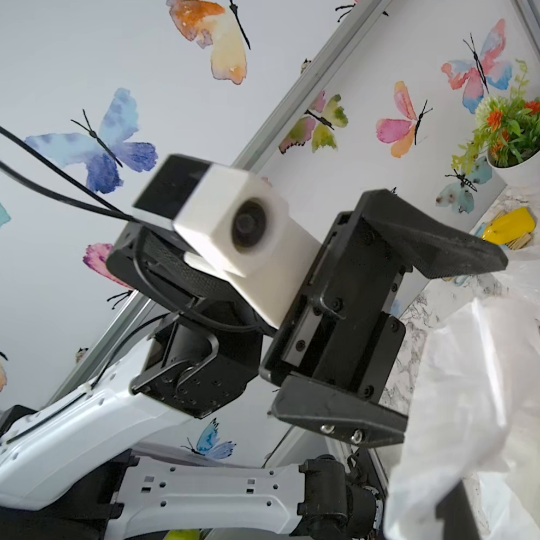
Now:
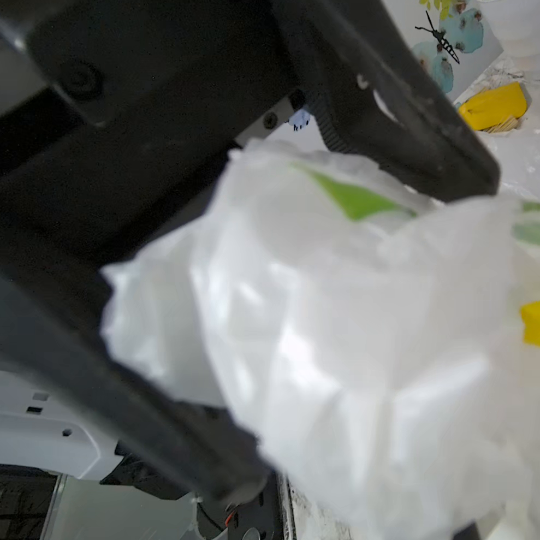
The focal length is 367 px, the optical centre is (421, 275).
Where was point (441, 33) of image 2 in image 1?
[463, 175]
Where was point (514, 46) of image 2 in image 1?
[520, 189]
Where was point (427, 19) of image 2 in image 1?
[453, 171]
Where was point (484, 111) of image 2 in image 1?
[505, 230]
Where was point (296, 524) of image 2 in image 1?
out of view
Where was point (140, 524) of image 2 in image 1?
out of view
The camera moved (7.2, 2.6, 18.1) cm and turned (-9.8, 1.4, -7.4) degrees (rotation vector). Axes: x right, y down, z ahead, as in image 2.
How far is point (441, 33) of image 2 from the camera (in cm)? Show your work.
Same point in image 1: (463, 175)
Lens distortion: small, but non-square pixels can throw off triangulation
Depth by eye ~ 54.8 cm
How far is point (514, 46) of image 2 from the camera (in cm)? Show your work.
Same point in image 1: (520, 189)
Lens distortion: small, but non-square pixels can throw off triangulation
Depth by eye ~ 42.4 cm
